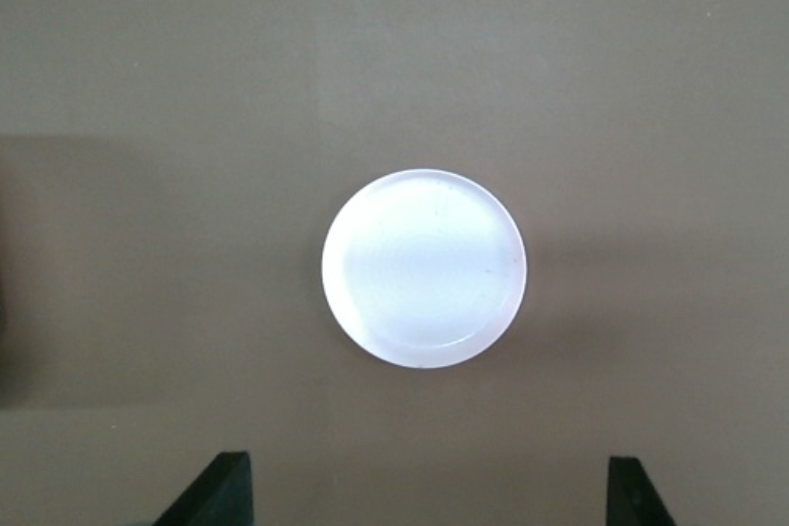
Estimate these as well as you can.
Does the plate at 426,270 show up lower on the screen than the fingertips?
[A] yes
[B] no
B
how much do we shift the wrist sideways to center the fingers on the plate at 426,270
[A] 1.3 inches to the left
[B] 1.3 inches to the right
A
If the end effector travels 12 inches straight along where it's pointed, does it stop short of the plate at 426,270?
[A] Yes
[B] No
A
